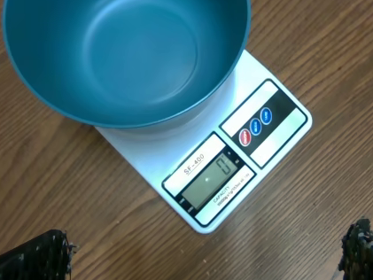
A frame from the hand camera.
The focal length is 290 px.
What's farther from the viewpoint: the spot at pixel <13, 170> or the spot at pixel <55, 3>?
spot at pixel <13, 170>
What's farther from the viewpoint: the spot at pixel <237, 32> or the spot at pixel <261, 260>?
spot at pixel <261, 260>
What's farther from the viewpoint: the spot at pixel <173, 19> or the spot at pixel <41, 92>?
spot at pixel <173, 19>
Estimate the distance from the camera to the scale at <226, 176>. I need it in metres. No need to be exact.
0.26
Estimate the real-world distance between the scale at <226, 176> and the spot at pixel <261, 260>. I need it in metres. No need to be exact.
0.08
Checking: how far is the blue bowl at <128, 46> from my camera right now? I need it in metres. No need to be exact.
0.26
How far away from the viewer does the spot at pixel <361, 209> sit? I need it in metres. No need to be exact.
0.26
